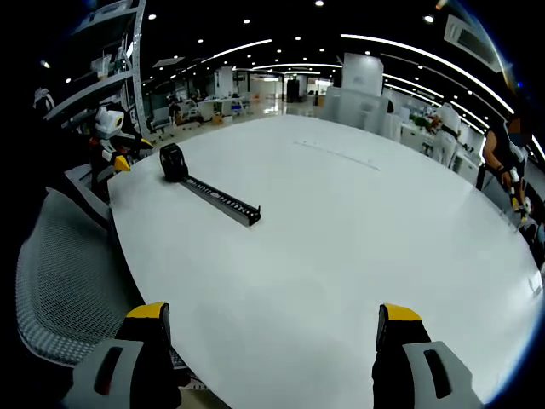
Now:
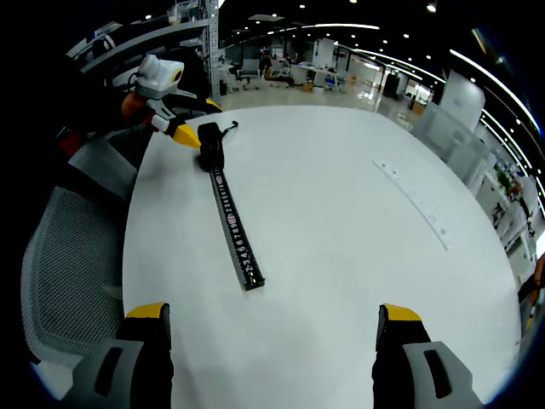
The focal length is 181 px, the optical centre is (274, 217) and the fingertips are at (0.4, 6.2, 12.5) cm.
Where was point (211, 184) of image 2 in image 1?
[185, 188]
